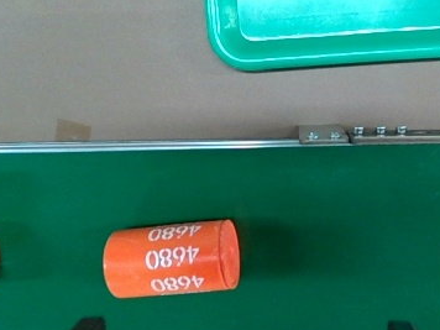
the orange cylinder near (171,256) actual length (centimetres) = 9
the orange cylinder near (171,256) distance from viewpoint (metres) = 0.30
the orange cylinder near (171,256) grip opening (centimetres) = 4
